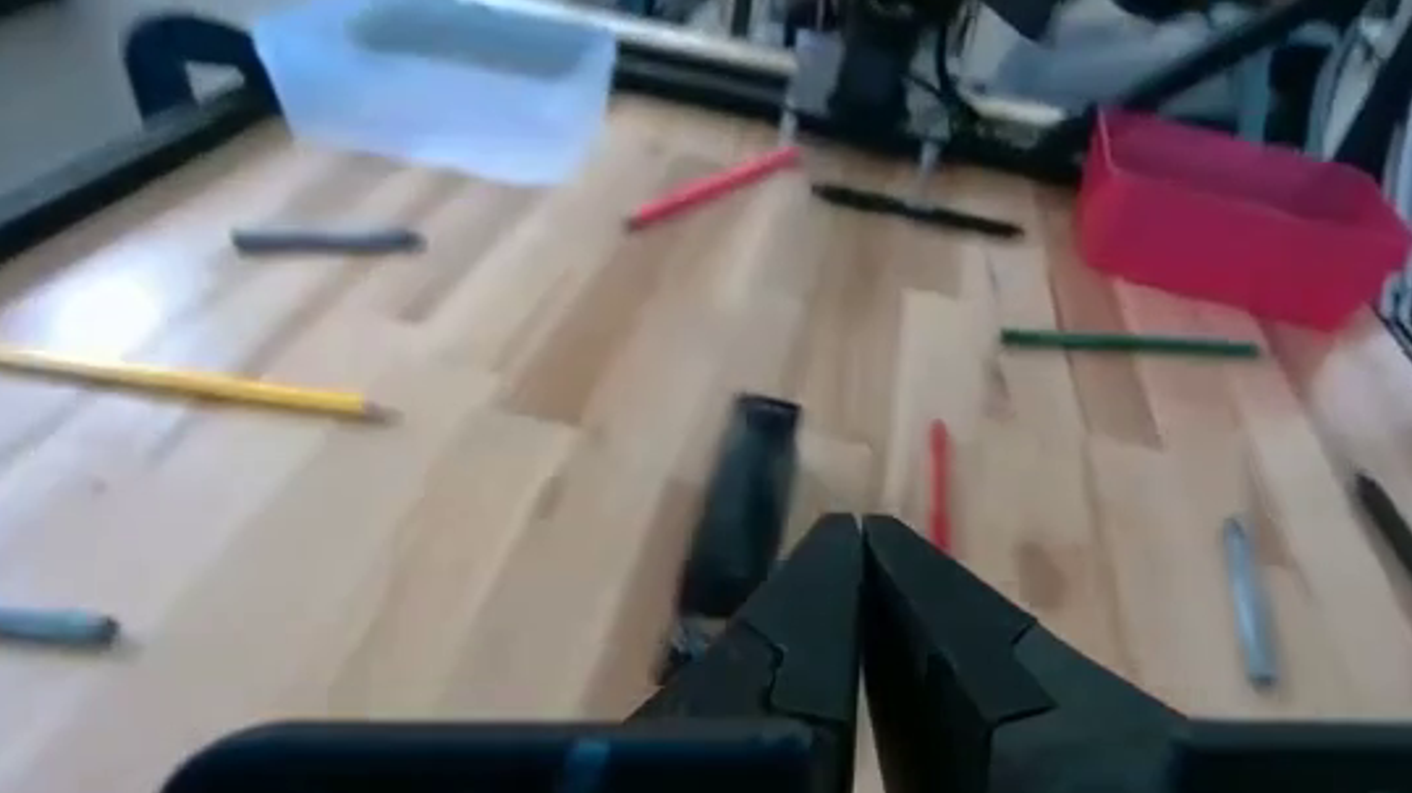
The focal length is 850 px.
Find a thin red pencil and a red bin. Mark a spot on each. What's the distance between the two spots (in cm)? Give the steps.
Thin red pencil: at (698, 192), depth ≈ 53.9 cm
Red bin: at (1227, 221), depth ≈ 50.6 cm
Gap in the image plane ≈ 32.2 cm
Depth gap = 53.9 - 50.6 = 3.3 cm
Distance = √(gap in the image plane² + depth gap²) = √(32.2² + 3.3²) = 32.4 cm
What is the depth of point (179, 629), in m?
0.26
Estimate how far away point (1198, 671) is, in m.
0.31
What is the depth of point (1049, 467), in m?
0.39
